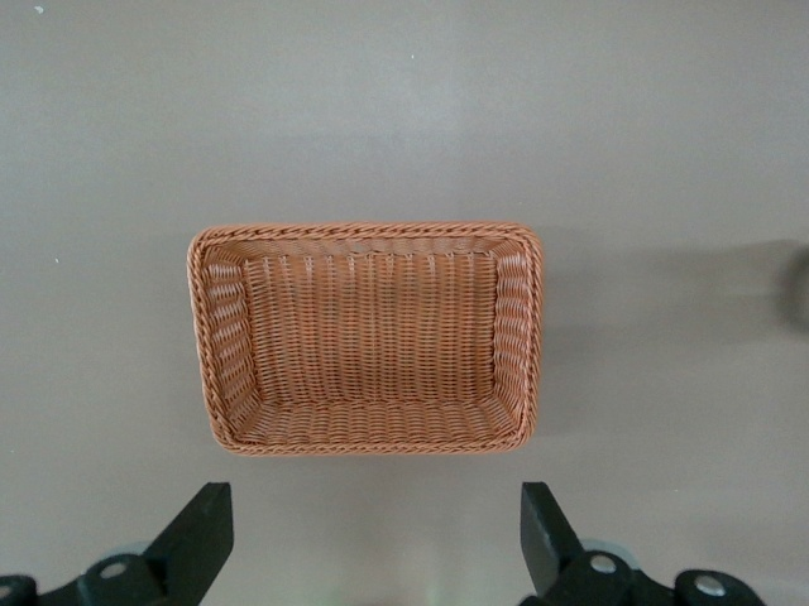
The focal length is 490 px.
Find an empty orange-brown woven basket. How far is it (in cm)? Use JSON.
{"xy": [367, 340], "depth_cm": 54.8}
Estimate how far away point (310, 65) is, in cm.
48.1
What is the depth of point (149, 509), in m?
0.60
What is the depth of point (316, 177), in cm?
50.8
